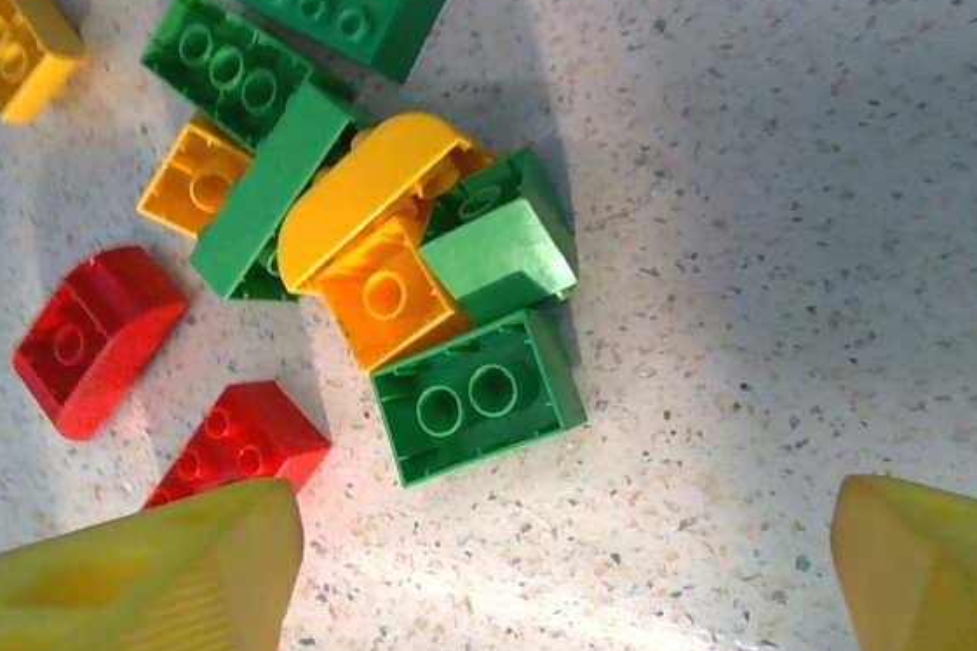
Q: In the camera image, if the gripper moves a little to the left, is it moving away from or toward the red lego @ column 112, row 312?
(a) away from (b) toward
A: (b) toward
Q: Is it false that the red lego @ column 112, row 312 sits right of the photo's centre?
(a) no (b) yes
A: (b) yes
Q: For a narrow frame that holds only half the photo, right or left, which half should go in so the yellow brick @ column 39, row 47 is excluded?
(a) left (b) right
A: (b) right
